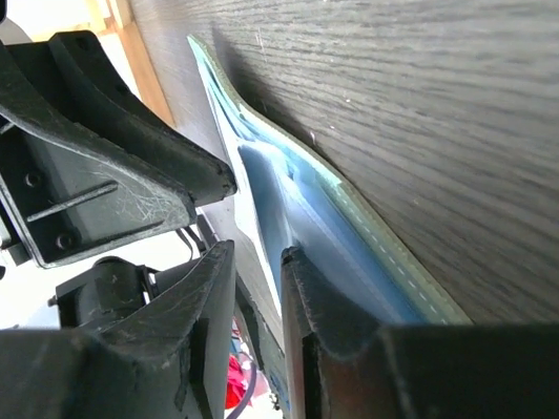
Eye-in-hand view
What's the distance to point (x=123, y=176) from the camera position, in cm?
About 17.1 centimetres from the camera.

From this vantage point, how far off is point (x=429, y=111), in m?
0.063 metres.

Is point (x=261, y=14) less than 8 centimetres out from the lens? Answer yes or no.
no

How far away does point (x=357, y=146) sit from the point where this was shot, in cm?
8.8 centimetres from the camera.

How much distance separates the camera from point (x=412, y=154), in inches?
The depth is 2.8 inches.

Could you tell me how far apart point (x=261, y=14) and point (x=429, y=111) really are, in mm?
Around 66 millimetres, point to point.

